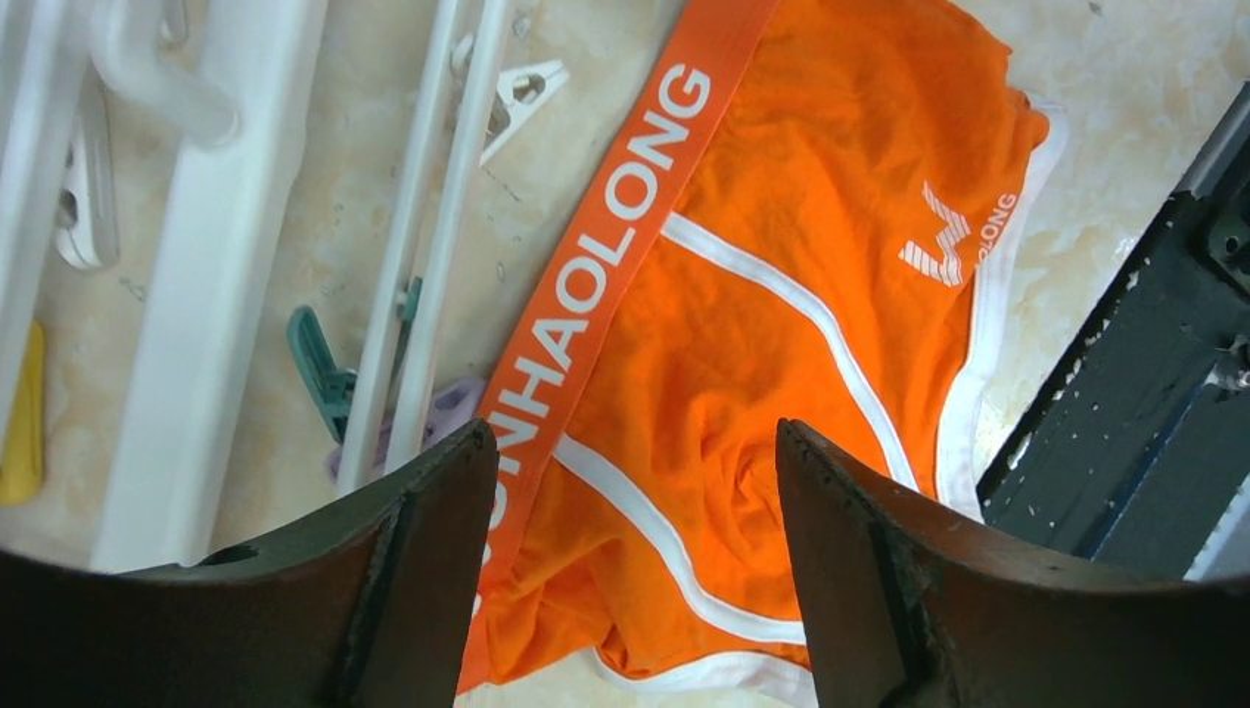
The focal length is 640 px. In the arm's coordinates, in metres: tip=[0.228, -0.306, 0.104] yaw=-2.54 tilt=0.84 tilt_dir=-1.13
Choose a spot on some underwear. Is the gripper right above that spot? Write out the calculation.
Underwear: pixel (814, 303)
Where the gripper would land: (598, 399)
Gap right in the image ~ 0.081 m
Gap up in the image ~ 0.034 m
Image right, in the arm's axes = (cos(yaw), sin(yaw)) = (cos(-2.54), sin(-2.54)) = (-0.824, -0.566)
Image up, in the arm's axes = (-sin(yaw), cos(yaw)) = (0.566, -0.824)
Move = gap right * image right + gap up * image up = 0.081 * (-0.824, -0.566) + 0.034 * (0.566, -0.824) = (-0.048, -0.074) m
Target = tip + move = (0.228, -0.306) + (-0.048, -0.074) = (0.180, -0.380) m
Length of the move = sqrt((-0.048)**2 + (-0.074)**2) = 0.088 m
Lined up (within 0.02 m)? 0.088 >= 0.02, so no
